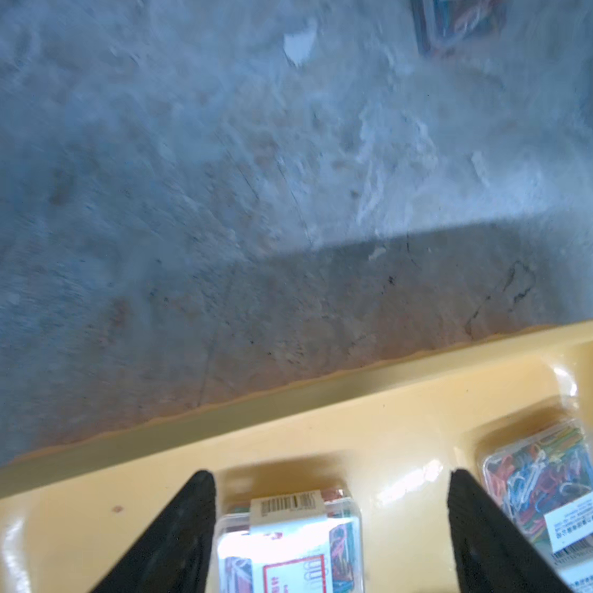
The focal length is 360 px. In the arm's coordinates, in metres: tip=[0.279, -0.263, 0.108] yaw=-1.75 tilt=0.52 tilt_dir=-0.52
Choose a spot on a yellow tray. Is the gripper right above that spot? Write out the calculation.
Yellow tray: at (31, 528)
Where the gripper would land: (295, 384)
Offset right in the image ≈ -0.124 m
Offset up in the image ≈ -0.055 m
Image right, in the arm's axes = (cos(yaw), sin(yaw)) = (cos(-1.75), sin(-1.75)) = (-0.178, -0.984)
Image up, in the arm's axes = (-sin(yaw), cos(yaw)) = (0.984, -0.178)
Move = offset right × image right + offset up × image up = -0.124 × (-0.178, -0.984) + (-0.055) × (0.984, -0.178) = (-0.032, 0.132) m
New position = tip + move = (0.279, -0.263) + (-0.032, 0.132) = (0.247, -0.131) m
Length of the move = √((-0.032)² + 0.132²) = 0.136 m
Lined up (within 0.02 m)? 0.136 ≥ 0.02, so no
